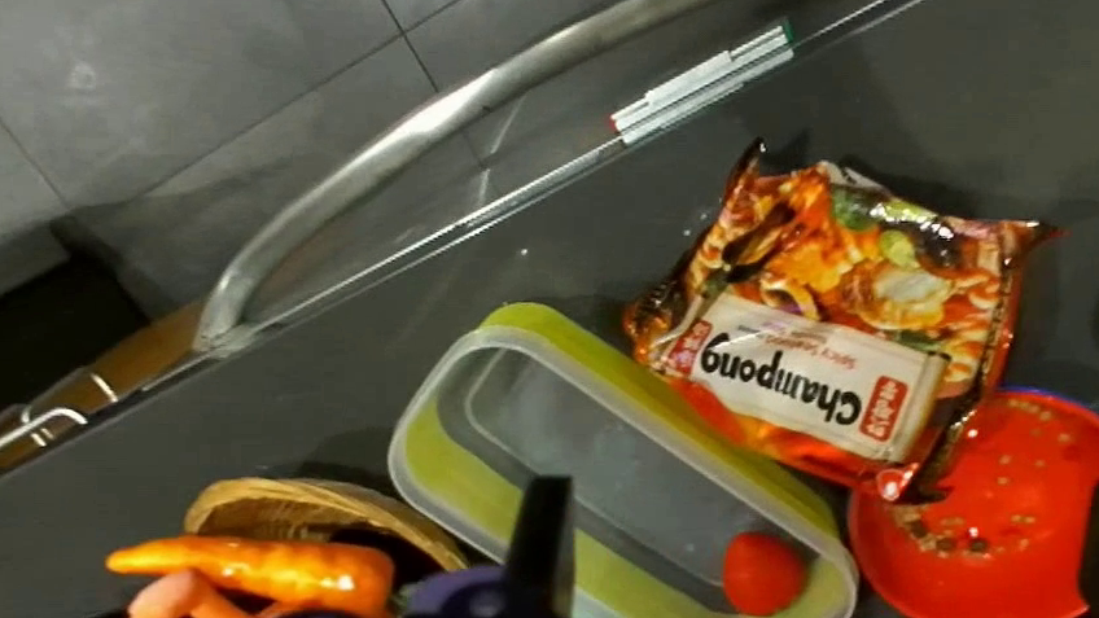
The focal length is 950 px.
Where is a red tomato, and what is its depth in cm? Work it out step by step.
Pixel: (762, 574)
Endpoints: (724, 563), (804, 590)
Size in the image = sqrt((804 - 724)^2 + (590 - 563)^2) = 84 px
True size: about 4.4 cm
Distance from the camera = focal length * true size / size in the image = 950 * 4.4 / 84 = 49.8 cm
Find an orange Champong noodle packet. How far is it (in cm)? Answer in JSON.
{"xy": [836, 321], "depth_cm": 41.0}
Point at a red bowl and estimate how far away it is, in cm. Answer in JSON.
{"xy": [1027, 529], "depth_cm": 49.3}
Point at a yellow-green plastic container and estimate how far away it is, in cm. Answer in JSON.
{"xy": [618, 465], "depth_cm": 52.8}
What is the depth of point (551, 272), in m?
0.481
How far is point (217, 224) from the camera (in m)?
1.390
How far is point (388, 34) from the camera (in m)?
1.253
